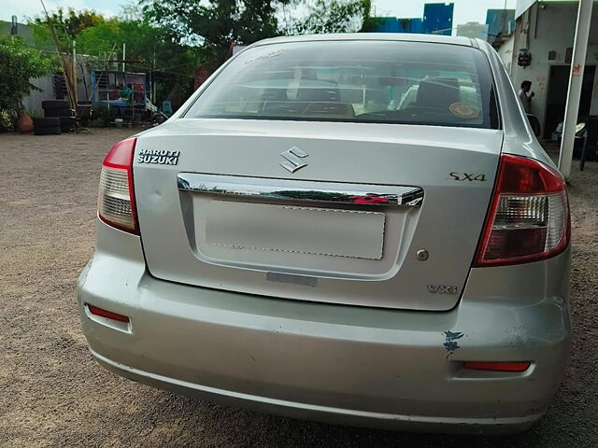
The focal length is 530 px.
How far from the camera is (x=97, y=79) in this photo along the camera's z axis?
767 inches

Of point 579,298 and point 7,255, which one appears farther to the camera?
point 7,255

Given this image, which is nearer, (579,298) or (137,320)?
(137,320)

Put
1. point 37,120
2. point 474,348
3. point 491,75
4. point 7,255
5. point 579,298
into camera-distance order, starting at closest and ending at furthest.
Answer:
point 474,348 < point 491,75 < point 579,298 < point 7,255 < point 37,120

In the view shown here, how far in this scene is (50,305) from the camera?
3217 millimetres

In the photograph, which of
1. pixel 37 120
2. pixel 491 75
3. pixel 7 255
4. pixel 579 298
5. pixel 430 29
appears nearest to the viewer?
pixel 491 75

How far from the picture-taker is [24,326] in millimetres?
2934

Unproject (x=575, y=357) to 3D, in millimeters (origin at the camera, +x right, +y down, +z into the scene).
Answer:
(1406, 678, 2709)

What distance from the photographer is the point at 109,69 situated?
2100 cm

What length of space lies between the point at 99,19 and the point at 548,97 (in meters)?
42.2

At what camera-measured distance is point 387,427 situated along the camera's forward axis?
1.57m

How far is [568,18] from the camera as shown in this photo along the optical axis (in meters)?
16.0

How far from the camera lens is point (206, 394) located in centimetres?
170

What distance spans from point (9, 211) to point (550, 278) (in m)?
5.56

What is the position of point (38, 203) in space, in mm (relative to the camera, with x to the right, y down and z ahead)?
(-2977, -241, 6086)

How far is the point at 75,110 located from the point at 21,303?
15.4 meters

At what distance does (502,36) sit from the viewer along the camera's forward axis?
20.4m

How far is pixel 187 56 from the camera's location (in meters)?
28.2

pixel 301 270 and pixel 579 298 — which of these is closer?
pixel 301 270

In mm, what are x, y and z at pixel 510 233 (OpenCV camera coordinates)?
(607, 28, 1526)

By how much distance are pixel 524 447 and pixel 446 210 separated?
1.11m

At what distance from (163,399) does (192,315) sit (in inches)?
34.2

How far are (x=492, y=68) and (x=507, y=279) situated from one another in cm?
111
